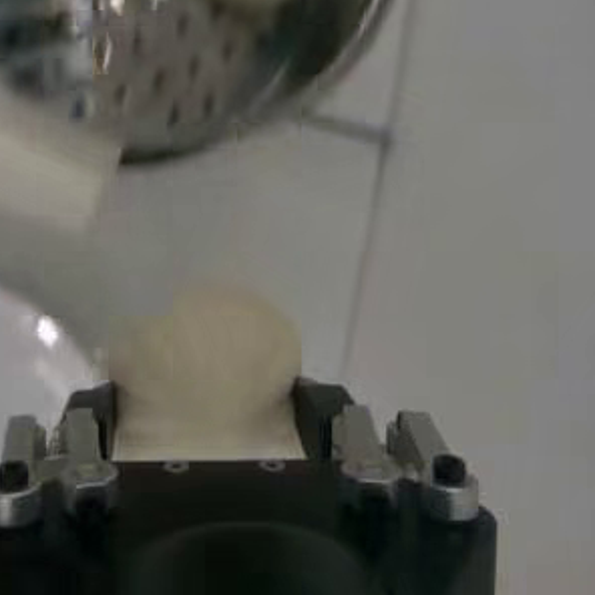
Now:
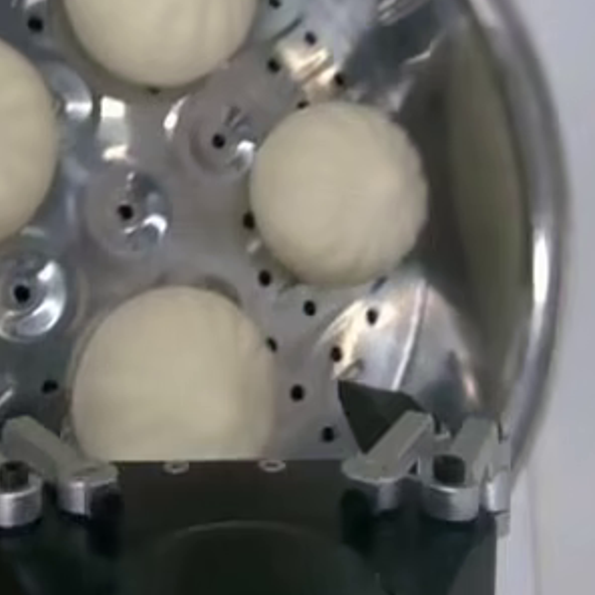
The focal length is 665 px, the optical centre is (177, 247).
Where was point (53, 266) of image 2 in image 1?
out of view
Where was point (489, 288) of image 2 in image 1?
[342, 12]
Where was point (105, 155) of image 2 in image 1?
out of view
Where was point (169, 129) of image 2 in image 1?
out of view
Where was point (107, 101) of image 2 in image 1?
out of view
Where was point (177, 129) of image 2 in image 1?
out of view
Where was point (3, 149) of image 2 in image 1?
out of view
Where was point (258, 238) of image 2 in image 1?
out of view
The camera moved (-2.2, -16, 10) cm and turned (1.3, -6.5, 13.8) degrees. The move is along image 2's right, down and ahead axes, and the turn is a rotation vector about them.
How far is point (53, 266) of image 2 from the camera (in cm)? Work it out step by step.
Same point in image 1: out of view, so can't triangulate
Depth ≈ 25.0 cm
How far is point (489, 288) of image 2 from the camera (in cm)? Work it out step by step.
Same point in image 1: (342, 12)
Lens distortion: small
Without the rotation = (342, 12) rotated by (-1.3, 6.5, -13.8) degrees = (361, -20)
Shift in y = -20 - 288 = -308 px
Pixels from centre = -20 - 247 = -267 px
Depth = (focal length × move down - pixels from centre × move ahead) / shift = (665 × (-16) - (-267) × 10) / (-308) = (-10640 - (-2670)) / (-308) = -7970 / (-308) = 25.9 cm
